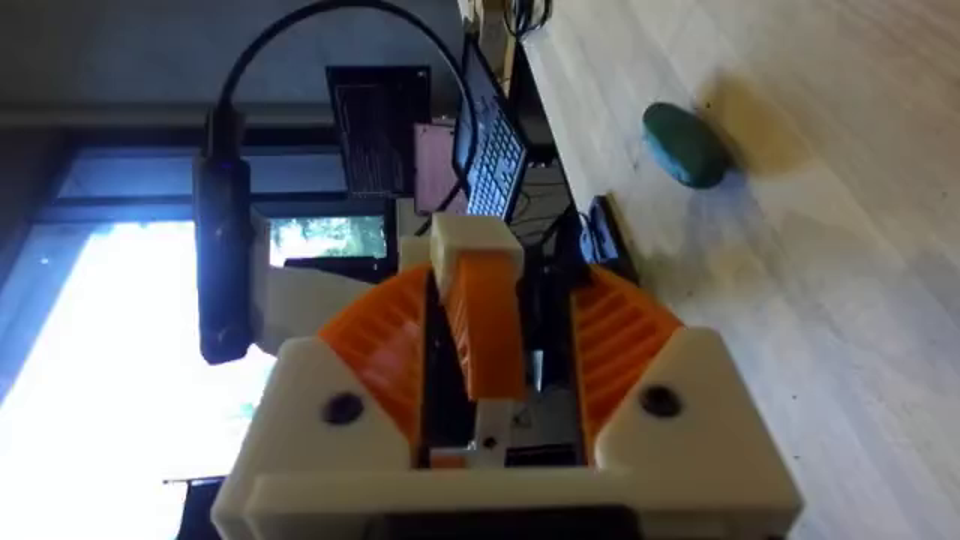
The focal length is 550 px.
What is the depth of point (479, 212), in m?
1.217
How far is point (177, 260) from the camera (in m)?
3.727
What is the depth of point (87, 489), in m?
2.902
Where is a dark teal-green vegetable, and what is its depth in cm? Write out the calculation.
Position in the image: (687, 146)
Opposite edges: (661, 167), (705, 123)
Size in the image = √((705 − 661)² + (167 − 123)²) = 62 px
Actual size ≈ 3.6 cm
Depth = focal length × actual size ÷ size in the image = 550 × 3.6 ÷ 62 = 31.9 cm
